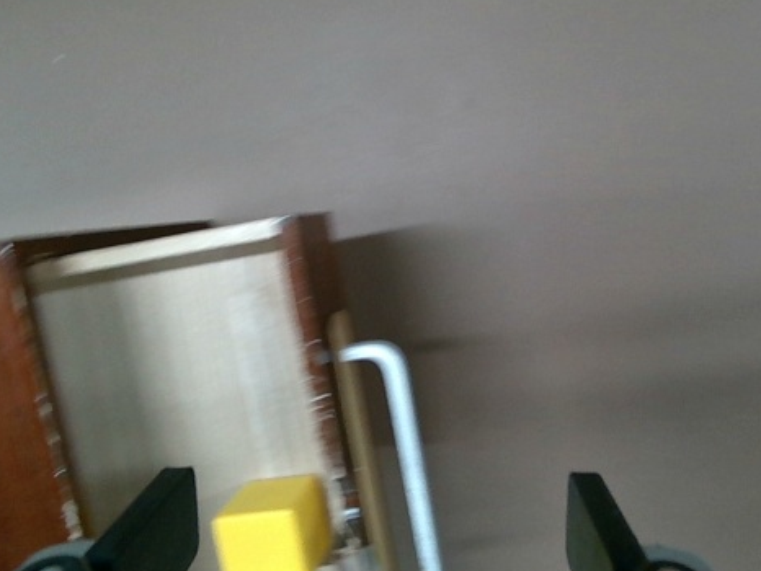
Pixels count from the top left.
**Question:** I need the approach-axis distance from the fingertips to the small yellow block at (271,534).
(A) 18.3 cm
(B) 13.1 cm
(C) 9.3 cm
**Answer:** A

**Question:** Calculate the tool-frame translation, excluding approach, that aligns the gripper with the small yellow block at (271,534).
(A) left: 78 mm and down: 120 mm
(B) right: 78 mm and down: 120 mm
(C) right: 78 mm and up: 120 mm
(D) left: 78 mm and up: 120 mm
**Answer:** A

